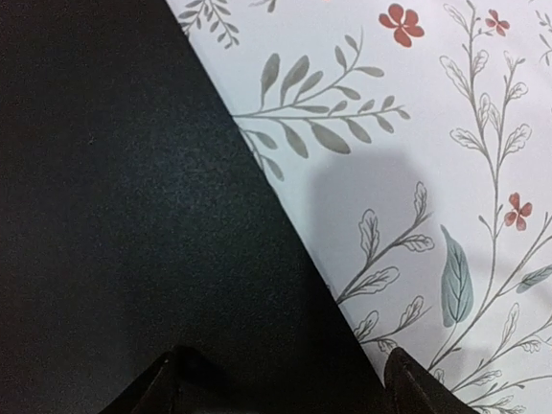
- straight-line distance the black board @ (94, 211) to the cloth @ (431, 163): 0.111 m.
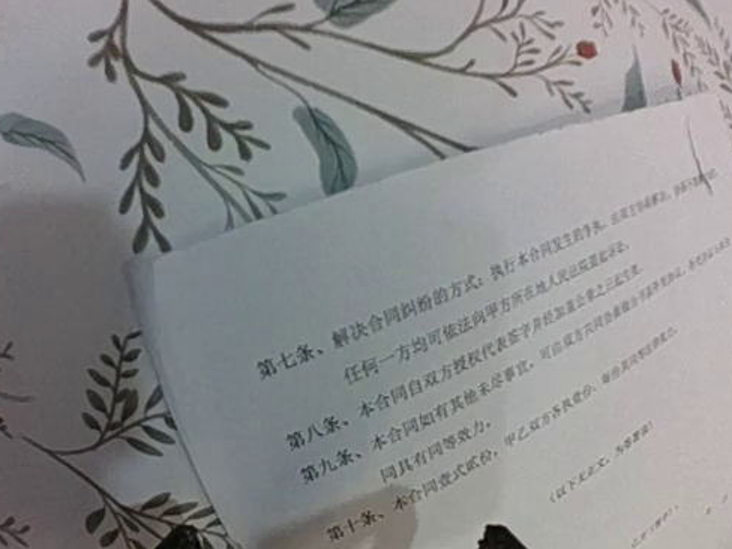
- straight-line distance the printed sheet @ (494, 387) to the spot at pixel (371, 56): 0.087 m.
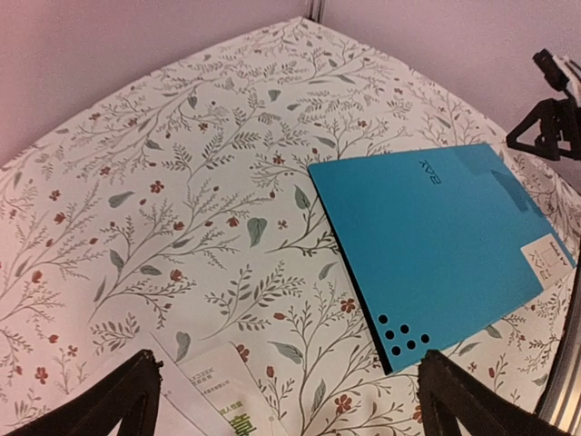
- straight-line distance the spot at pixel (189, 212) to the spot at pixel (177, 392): 0.177 m.
